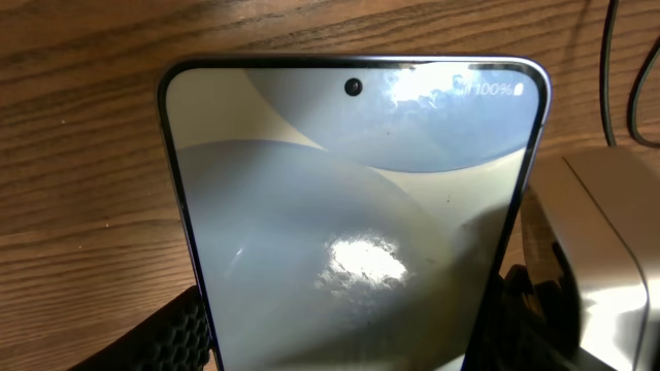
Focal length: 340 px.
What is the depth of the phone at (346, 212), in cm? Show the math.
Real size ≈ 8.0 cm
Opposite edges: (182, 212), (517, 212)
Apparent size = 517 - 182 = 335 px
Depth = focal length × real size / apparent size = 340 × 8.0 / 335 = 8.1 cm
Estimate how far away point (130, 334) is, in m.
0.068
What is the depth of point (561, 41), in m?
0.218
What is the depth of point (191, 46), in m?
0.155
